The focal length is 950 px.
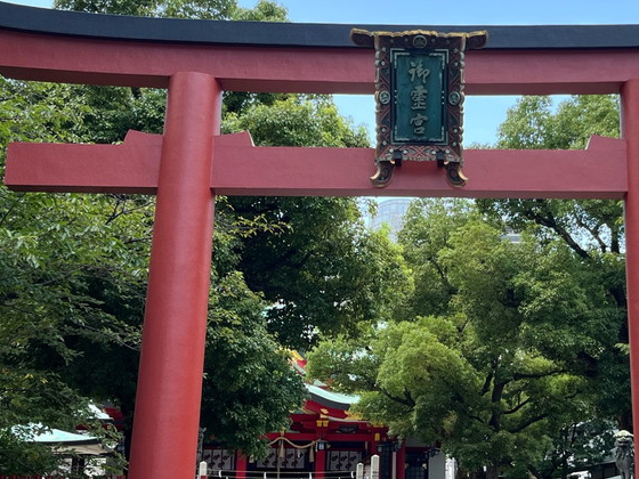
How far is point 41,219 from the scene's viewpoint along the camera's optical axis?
1252cm

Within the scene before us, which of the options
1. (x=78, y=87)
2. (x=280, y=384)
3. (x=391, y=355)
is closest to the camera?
(x=280, y=384)

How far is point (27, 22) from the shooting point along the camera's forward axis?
10953mm

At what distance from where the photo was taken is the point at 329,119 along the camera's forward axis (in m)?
20.8

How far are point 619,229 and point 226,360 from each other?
13.7 metres

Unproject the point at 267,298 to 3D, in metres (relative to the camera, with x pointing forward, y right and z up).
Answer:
(21.23, -1.11, -1.31)

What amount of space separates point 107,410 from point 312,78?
24.2m

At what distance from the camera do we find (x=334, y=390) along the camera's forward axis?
34994mm

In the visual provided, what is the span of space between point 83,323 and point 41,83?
4487 mm

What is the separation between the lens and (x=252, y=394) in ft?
55.4

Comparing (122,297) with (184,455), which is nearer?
(184,455)

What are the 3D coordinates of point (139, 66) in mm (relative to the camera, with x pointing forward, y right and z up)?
(10953, -1953, 1903)

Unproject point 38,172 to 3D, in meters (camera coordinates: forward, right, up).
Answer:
(10.67, -2.96, 0.70)

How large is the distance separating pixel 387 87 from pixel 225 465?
1137 inches

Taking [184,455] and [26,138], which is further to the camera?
[26,138]

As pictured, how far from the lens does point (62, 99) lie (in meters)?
16.6

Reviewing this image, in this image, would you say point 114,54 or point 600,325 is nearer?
point 114,54

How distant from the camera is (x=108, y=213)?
14.5 m

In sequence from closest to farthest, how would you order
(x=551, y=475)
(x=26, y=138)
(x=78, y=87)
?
1. (x=26, y=138)
2. (x=78, y=87)
3. (x=551, y=475)

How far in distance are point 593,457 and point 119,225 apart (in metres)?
24.9

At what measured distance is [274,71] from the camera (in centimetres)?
1083

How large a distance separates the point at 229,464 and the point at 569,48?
29300mm

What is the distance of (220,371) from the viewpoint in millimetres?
16134
